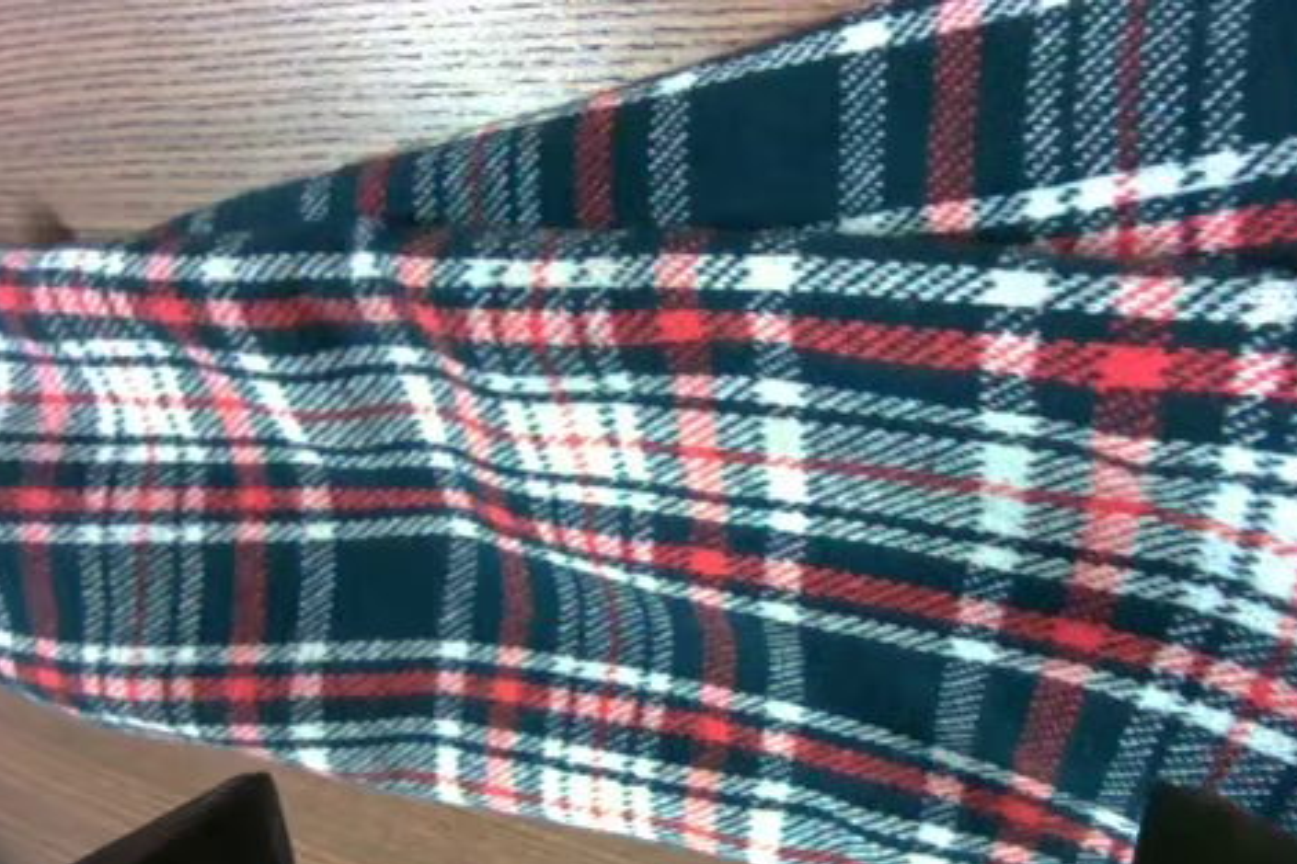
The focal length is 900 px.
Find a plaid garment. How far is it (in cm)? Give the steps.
Location: (550, 481)
Endpoints: (742, 56), (742, 857)
Size in the image = 857 − 56 = 801 px
Real size ≈ 12.2 cm
Distance from the camera = focal length × real size / size in the image = 900 × 12.2 / 801 = 13.7 cm
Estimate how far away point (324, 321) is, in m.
0.134
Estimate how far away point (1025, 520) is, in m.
0.104
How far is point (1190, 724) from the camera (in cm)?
10.4
